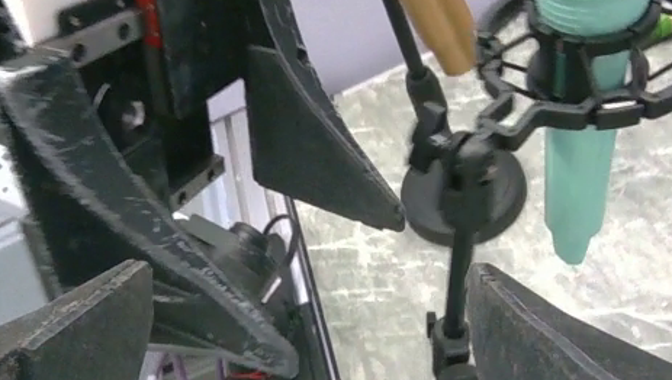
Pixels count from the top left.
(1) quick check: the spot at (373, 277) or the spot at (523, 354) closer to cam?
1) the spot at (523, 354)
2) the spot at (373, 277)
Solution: 1
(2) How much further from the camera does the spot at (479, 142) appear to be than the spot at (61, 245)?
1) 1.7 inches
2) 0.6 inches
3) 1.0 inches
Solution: 1
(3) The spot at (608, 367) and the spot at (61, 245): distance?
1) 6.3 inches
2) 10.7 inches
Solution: 1
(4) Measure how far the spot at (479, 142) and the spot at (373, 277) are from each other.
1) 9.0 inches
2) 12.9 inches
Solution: 2
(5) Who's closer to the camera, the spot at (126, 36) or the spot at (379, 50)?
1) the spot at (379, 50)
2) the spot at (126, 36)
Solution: 2
